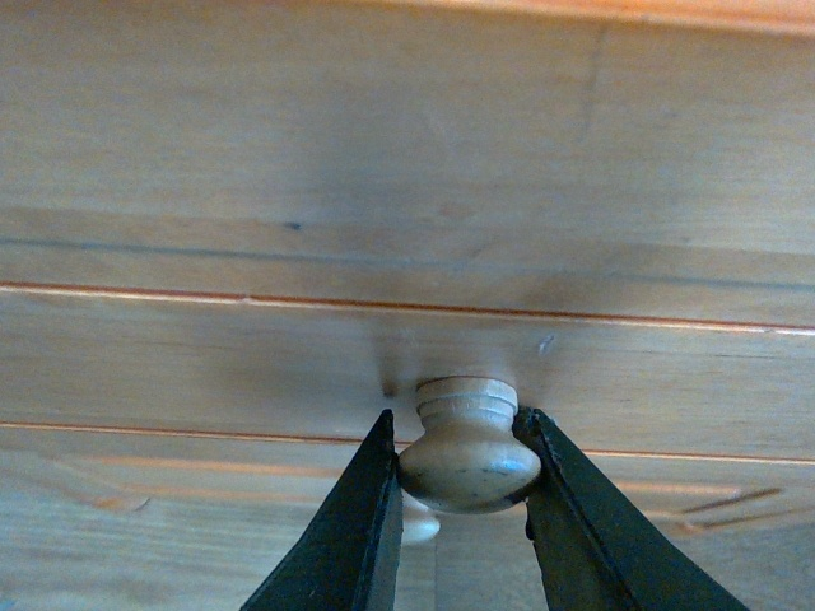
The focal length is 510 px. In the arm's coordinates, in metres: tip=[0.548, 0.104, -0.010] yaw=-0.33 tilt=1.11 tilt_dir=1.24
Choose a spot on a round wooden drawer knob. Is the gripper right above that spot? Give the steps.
Round wooden drawer knob: pixel (467, 446)
Going straight down, the gripper lands at: (447, 425)
Error right in the picture ≈ 0.002 m
Error up in the picture ≈ -0.011 m
Picture right, in the arm's axes = (cos(yaw), sin(yaw)) = (cos(-0.33), sin(-0.33)) = (0.946, -0.324)
Picture up, in the arm's axes = (-sin(yaw), cos(yaw)) = (0.324, 0.946)
Move = error right * picture right + error up * picture up = 0.002 * (0.946, -0.324) + (-0.011) * (0.324, 0.946) = (-0.002, -0.011) m
New position = tip + move = (0.548, 0.104) + (-0.002, -0.011) = (0.546, 0.093) m
Length of the move = sqrt((-0.002)^2 + (-0.011)^2) = 0.011 m
Lined up (within 0.02 m)? 0.011 < 0.02, so yes
